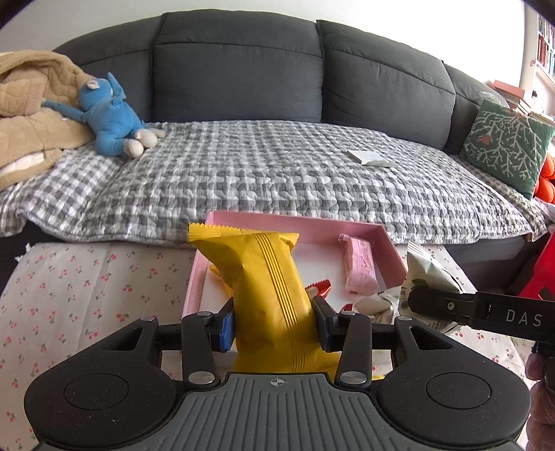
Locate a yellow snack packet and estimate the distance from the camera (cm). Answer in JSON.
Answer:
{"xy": [267, 288], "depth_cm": 12.3}

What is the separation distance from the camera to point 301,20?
723mm

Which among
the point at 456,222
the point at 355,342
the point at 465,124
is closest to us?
the point at 355,342

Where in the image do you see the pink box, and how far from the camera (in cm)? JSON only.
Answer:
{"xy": [295, 224], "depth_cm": 36.1}

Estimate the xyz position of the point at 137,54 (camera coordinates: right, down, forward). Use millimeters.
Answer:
(-473, -626, 608)

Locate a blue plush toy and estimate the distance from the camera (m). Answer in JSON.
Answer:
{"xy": [111, 118], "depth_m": 0.499}

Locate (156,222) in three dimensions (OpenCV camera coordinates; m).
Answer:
(-0.180, -0.027, 0.354)

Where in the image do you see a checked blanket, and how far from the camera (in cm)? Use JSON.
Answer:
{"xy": [278, 177], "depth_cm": 41.9}

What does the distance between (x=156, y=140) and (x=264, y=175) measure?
1.058 ft

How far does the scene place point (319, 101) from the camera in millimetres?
802

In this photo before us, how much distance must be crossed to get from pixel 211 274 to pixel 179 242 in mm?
82

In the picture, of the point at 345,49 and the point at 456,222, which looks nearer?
the point at 456,222

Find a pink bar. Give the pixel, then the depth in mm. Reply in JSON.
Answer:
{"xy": [359, 267], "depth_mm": 315}

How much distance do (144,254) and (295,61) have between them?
0.76 metres

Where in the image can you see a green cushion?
(506, 146)

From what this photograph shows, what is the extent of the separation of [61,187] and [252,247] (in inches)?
18.26

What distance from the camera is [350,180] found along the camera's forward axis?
427 mm

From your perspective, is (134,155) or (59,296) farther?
(134,155)

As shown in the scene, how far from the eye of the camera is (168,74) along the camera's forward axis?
2.099 feet

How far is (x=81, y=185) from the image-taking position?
390mm

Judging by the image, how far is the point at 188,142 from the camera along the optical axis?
56.7 cm

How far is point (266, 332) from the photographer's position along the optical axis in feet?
0.38

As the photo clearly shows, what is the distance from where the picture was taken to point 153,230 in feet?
1.14
